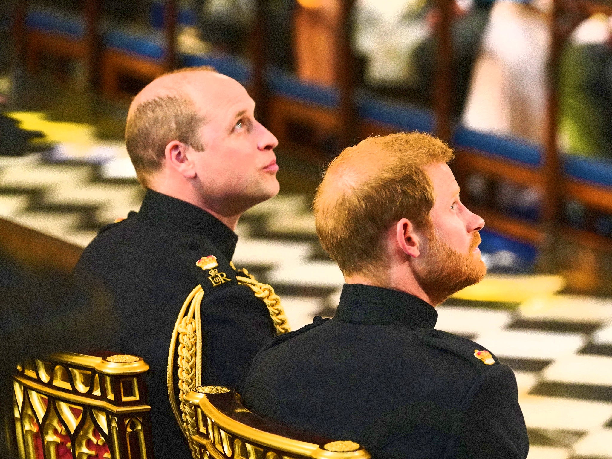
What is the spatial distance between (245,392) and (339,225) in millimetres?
277

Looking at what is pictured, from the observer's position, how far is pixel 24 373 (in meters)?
2.90

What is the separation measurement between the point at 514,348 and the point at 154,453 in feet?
14.7

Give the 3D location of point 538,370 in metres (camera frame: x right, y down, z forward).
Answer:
(0.78, 0.47, 7.06)

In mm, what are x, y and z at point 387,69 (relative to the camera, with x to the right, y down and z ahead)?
(433, -853, 11320)

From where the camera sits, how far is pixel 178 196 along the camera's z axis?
3830mm

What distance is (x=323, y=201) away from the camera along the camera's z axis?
287 cm

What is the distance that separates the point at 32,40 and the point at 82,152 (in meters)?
2.71

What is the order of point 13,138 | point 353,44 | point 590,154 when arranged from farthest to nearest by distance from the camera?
point 353,44 → point 590,154 → point 13,138

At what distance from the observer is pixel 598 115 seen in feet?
31.5

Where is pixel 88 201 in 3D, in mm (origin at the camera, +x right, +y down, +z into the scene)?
(-1151, -146, 11219)

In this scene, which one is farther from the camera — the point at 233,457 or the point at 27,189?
the point at 27,189

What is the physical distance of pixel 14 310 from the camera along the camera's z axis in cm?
195

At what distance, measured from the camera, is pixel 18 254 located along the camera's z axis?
2.00m

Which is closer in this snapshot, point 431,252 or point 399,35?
point 431,252

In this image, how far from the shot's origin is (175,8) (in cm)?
1342

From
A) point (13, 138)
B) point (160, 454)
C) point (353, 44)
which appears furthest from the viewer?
point (353, 44)

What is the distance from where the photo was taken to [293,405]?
272 centimetres

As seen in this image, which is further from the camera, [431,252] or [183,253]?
[183,253]

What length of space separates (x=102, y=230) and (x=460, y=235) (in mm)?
1306

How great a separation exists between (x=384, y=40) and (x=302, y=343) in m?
8.60

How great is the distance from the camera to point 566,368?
7094mm

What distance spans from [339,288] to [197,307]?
543 cm
